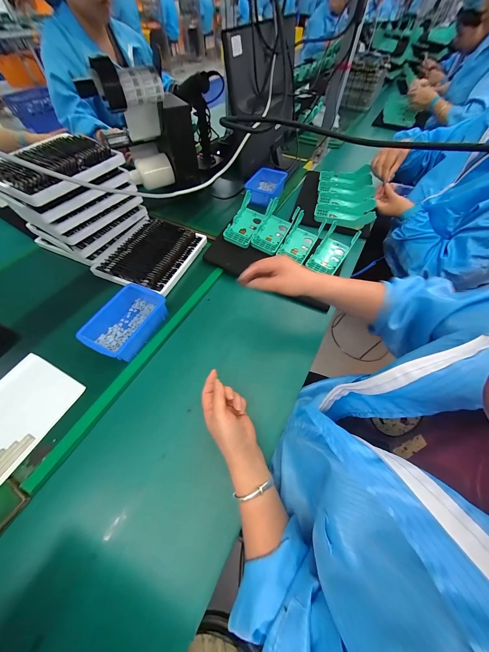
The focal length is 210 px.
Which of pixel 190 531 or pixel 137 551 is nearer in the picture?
pixel 137 551

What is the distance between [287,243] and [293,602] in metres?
0.635

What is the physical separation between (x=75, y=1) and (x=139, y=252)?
907mm

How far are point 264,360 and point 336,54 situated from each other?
8.601 ft

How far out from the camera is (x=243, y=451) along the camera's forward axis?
301 millimetres

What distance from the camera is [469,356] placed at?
166 millimetres

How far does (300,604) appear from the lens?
206 mm

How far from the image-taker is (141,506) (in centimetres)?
39.2

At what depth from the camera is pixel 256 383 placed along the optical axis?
535 millimetres

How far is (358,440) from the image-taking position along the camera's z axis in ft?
0.641

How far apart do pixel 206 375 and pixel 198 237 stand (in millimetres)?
371

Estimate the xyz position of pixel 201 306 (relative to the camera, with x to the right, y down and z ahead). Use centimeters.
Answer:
(-10.3, -4.6, 50.1)

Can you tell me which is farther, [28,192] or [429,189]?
[429,189]

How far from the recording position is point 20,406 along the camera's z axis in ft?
1.231

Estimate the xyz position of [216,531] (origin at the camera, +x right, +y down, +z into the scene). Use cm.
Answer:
(-5.2, 38.6, 39.1)

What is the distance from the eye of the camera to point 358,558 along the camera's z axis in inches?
7.04

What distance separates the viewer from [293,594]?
217 millimetres

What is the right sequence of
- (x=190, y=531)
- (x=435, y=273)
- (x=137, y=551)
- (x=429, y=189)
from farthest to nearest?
(x=429, y=189)
(x=435, y=273)
(x=190, y=531)
(x=137, y=551)

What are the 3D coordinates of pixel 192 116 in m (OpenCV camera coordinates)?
(-0.170, -0.686, 0.683)

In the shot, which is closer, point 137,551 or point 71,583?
point 71,583

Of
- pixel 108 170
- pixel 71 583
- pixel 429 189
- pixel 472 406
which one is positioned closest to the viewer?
pixel 472 406

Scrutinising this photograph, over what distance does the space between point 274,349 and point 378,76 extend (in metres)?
1.620

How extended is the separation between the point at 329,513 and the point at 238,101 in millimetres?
849
